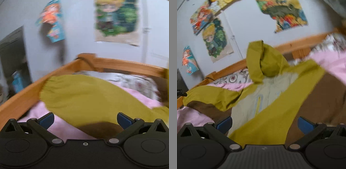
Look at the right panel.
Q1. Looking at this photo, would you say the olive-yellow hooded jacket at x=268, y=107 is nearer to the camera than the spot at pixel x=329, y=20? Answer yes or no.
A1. yes

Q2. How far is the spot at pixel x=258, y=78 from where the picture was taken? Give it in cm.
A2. I'd estimate 53.9 cm.

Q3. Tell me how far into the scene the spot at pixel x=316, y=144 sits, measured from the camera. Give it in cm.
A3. It's roughly 4.9 cm from the lens.

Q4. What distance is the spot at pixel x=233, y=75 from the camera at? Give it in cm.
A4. 69.0 cm or so.

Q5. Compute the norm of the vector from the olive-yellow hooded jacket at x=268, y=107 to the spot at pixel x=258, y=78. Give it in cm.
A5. I'd say 22.2 cm.

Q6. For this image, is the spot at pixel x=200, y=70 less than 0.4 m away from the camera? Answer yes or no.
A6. no

